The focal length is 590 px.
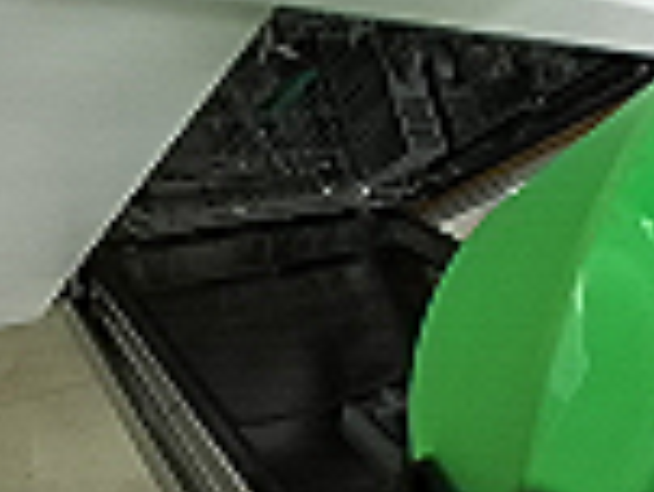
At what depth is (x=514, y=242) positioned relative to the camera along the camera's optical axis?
0.390 ft

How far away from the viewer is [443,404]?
0.121 metres

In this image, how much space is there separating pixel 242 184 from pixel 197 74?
0.609 metres

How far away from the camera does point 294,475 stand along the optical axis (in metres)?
0.466

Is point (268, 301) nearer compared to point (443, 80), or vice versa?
point (268, 301)

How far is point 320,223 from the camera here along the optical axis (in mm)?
944

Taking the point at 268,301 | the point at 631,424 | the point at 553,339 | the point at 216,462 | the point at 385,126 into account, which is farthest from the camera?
the point at 385,126

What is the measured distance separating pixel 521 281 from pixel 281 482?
39.2 cm

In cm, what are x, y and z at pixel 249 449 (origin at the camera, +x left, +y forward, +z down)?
(6.2, 47.9, 16.4)

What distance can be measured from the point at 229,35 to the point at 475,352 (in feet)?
0.697

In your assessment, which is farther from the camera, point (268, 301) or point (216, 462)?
point (268, 301)

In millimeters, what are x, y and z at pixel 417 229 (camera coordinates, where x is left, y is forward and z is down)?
(-150, 966, -27)

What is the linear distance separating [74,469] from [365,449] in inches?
22.59

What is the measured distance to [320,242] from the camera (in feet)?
3.013

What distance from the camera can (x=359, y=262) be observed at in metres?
0.917

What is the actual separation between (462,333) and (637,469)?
0.350ft

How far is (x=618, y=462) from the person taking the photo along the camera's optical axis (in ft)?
0.588

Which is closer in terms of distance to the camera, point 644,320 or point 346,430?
point 644,320

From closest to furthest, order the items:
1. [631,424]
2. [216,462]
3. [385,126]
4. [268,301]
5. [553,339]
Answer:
[553,339] → [631,424] → [216,462] → [268,301] → [385,126]

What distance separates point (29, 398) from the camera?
0.868m

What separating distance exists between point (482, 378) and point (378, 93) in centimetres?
84.5

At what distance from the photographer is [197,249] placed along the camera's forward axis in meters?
0.811

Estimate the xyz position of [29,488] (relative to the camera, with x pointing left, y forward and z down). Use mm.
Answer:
(414, 837, 339)
